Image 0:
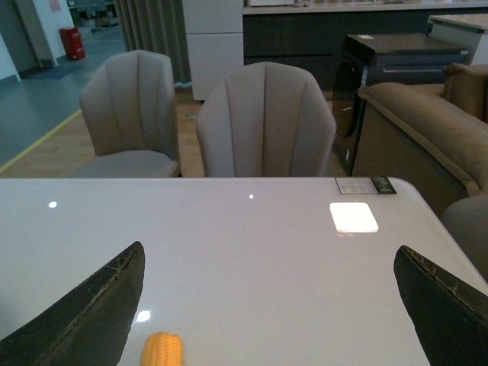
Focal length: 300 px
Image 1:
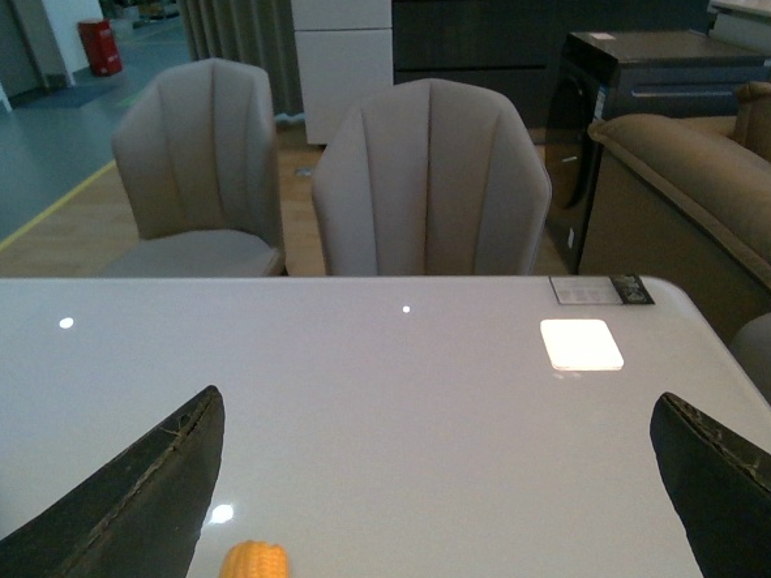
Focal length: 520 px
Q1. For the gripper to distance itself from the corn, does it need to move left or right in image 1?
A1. right

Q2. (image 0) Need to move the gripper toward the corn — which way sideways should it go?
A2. left

